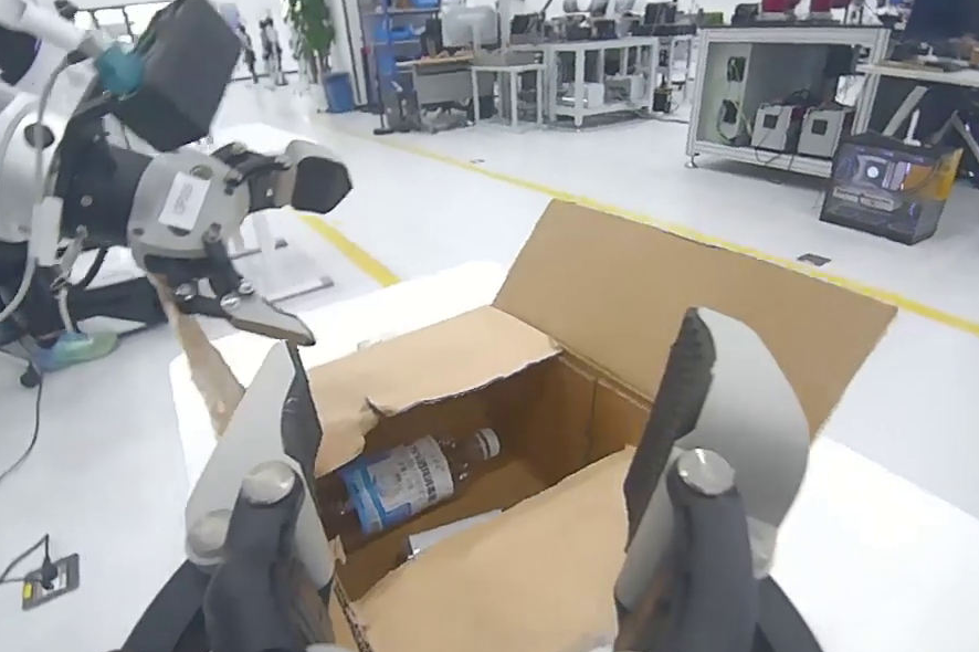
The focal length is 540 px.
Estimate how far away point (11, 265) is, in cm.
176.8
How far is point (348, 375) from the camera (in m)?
0.44
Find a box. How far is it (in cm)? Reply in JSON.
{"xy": [560, 364], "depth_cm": 44.7}
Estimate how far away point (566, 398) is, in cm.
45.3
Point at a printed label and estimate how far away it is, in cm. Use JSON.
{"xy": [403, 481], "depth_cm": 47.4}
